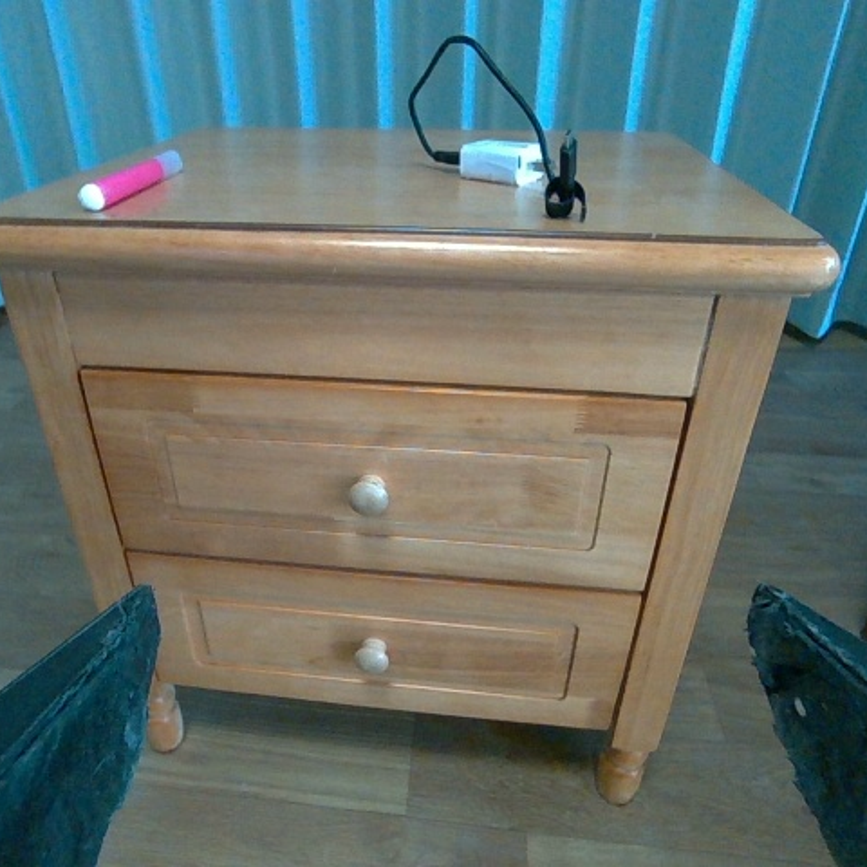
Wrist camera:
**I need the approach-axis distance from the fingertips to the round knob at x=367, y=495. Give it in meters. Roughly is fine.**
0.30 m.

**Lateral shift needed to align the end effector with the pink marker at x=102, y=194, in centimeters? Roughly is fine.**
Left 17 cm.

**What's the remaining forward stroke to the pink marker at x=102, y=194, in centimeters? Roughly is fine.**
36 cm.

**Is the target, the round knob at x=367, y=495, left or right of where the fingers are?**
Left.

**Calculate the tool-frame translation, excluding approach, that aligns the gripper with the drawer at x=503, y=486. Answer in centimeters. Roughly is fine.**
Right 7 cm; down 18 cm.

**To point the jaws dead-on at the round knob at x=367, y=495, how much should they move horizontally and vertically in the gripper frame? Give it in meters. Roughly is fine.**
Left 0.02 m; down 0.18 m.

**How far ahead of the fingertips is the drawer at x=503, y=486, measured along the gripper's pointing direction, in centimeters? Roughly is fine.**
30 cm.

